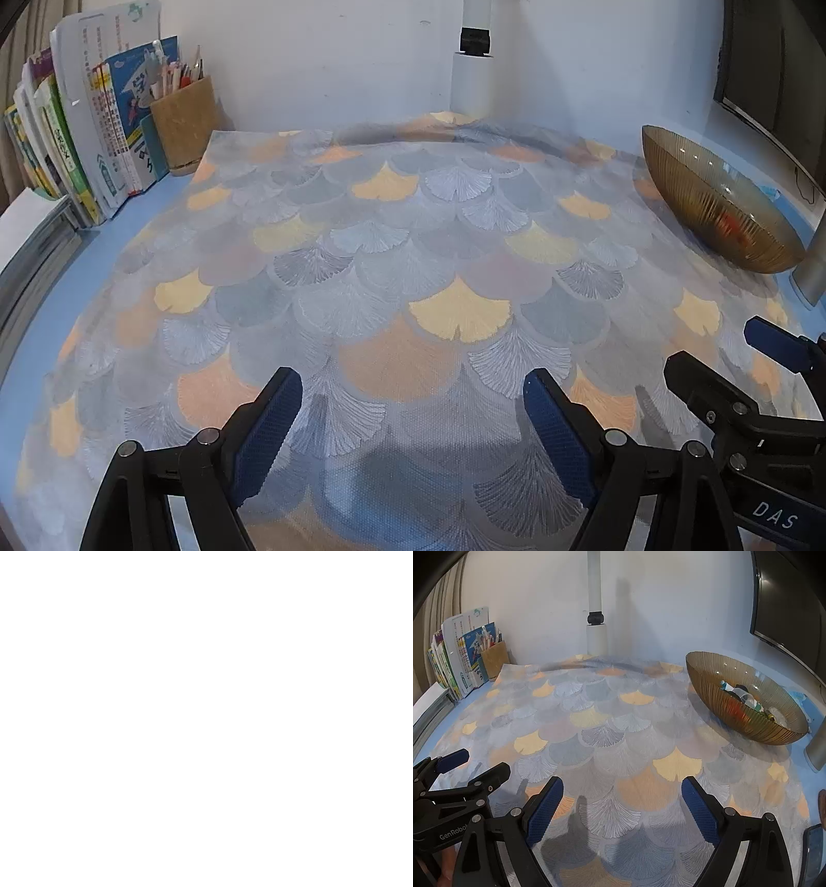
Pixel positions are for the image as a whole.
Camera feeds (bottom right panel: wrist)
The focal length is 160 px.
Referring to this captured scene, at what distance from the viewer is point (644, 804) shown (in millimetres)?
136

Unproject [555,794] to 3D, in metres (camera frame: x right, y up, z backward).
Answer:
(-0.041, -0.038, -0.088)

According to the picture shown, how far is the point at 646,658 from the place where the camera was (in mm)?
385

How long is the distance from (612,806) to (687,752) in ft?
0.353

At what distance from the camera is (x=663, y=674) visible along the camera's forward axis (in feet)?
1.044

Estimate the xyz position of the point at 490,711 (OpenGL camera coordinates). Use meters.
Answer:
(-0.282, 0.049, -0.253)

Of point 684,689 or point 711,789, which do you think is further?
point 684,689

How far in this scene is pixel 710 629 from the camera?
289 mm

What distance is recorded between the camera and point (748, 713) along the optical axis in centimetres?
13.4

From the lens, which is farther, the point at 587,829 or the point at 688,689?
the point at 688,689

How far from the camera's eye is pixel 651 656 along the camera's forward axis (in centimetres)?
37.9

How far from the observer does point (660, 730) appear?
208mm

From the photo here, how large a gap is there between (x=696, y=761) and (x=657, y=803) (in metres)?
0.071

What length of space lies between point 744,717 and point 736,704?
21 millimetres

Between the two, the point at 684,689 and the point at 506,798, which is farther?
the point at 684,689

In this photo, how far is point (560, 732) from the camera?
0.674 ft

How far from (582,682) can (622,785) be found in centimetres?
20.4
